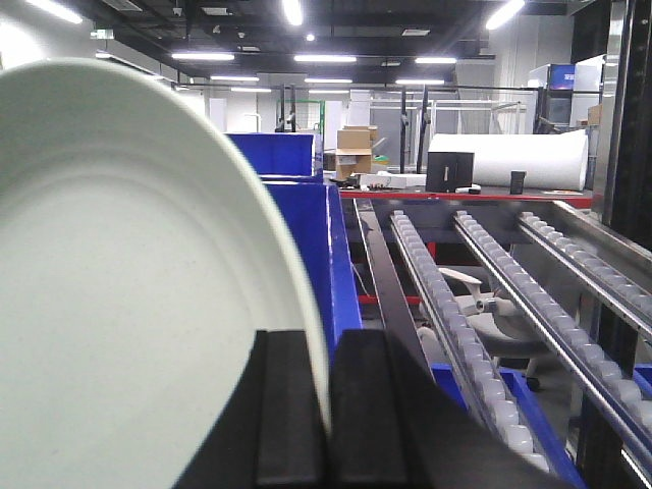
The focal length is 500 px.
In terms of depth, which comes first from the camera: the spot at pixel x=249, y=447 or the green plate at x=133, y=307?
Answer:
The spot at pixel x=249, y=447
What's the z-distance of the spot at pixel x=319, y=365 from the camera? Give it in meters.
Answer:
0.096 meters
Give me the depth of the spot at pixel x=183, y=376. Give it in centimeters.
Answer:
15.7 centimeters
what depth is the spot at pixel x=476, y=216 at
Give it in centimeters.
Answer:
115.7 centimeters
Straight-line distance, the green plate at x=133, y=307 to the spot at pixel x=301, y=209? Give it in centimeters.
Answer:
52.7 centimeters
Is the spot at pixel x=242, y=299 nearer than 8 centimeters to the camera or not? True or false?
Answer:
False
